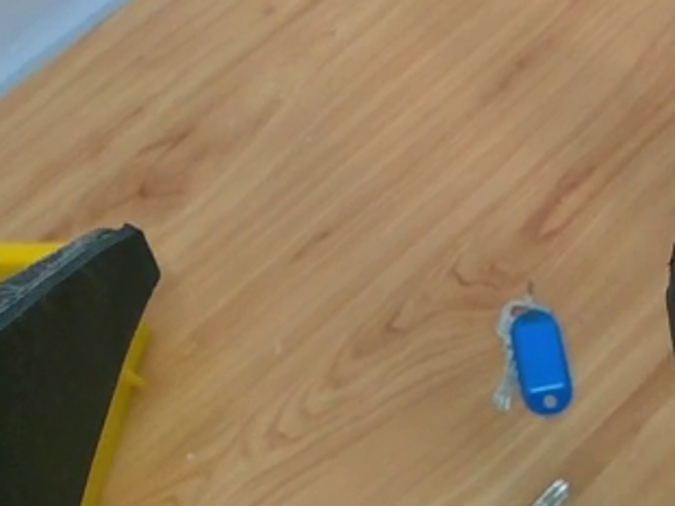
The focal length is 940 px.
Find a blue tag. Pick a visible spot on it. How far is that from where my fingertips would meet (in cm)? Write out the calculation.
Where the fingertips would meet: at (396, 253), depth ≈ 14.9 cm
Blue tag: at (539, 350), depth ≈ 41.6 cm
Ahead = object depth − fingertip depth = 41.6 − 14.9 = 26.7 cm
Right of the fingertips ≈ 6.1 cm
Down from the fingertips ≈ 7.4 cm
Total distance = √(ahead² + right² + down²) = √(26.7² + 6.1² + 7.4²) = 28.4 cm
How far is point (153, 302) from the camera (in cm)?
49.3
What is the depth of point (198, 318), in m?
0.48
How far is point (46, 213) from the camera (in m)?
0.55
